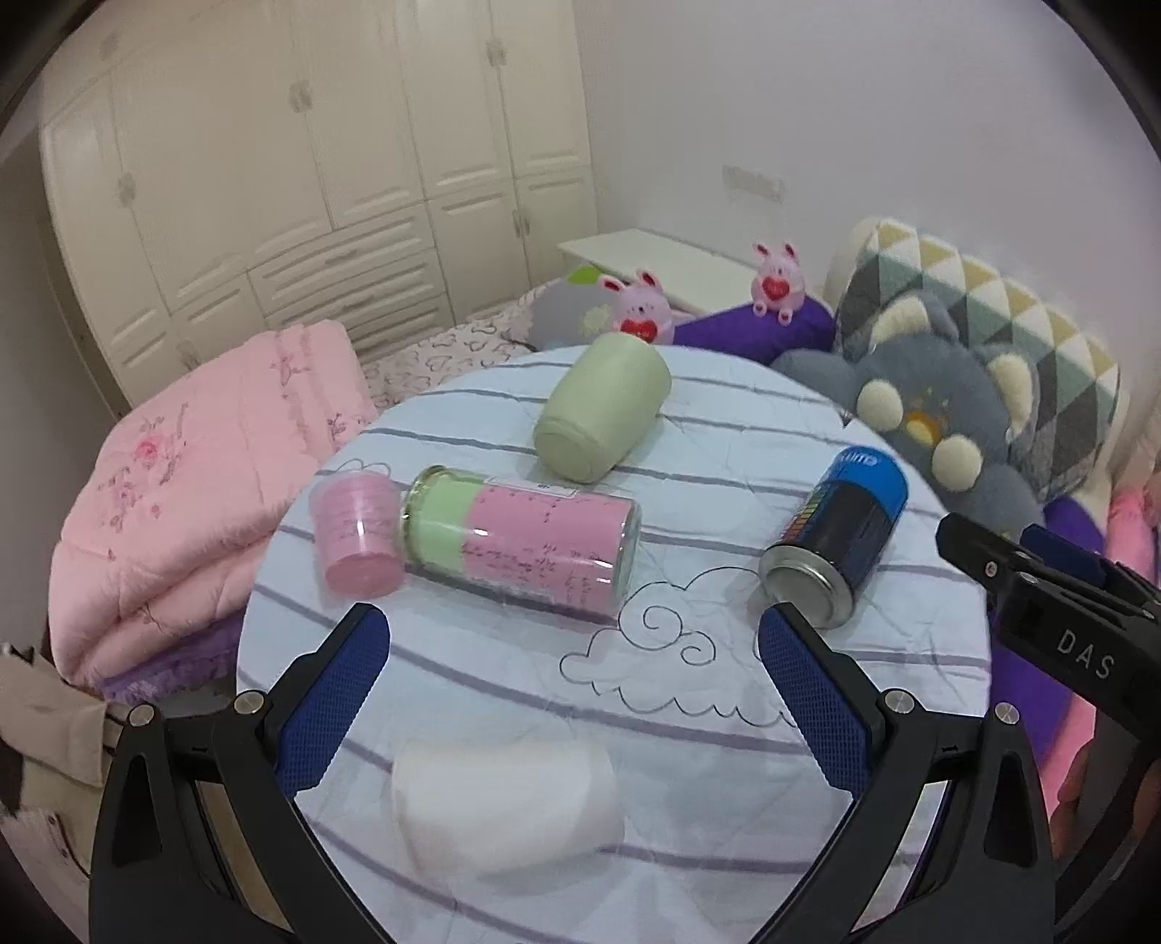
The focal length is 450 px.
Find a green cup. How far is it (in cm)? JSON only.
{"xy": [610, 394], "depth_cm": 31.3}
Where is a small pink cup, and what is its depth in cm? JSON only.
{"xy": [353, 506], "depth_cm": 26.5}
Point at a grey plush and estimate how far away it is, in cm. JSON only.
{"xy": [945, 381], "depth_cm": 55.0}
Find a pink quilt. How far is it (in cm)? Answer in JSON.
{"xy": [195, 480], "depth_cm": 65.4}
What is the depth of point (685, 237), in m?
1.48
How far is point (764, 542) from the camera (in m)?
0.28
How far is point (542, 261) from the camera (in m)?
1.92
